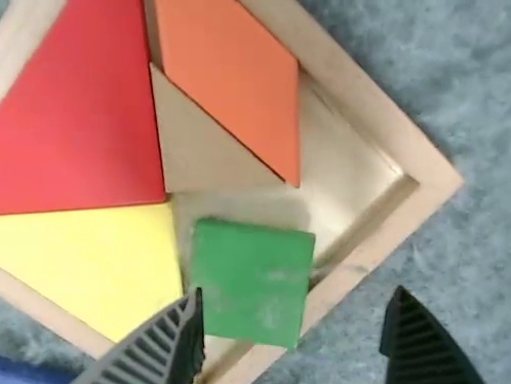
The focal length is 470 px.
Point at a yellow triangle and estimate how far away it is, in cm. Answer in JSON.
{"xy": [80, 267], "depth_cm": 13.6}
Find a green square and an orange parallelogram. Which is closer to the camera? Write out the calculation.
Green square: pixel (253, 278), depth ≈ 13.8 cm
Orange parallelogram: pixel (228, 77), depth ≈ 11.3 cm
Depths: 11.3 < 13.8
Closer to the camera: orange parallelogram
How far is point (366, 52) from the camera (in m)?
0.115
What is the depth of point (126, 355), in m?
0.098
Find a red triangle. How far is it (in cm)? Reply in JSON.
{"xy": [70, 114], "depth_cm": 11.5}
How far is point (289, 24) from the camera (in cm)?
10.6
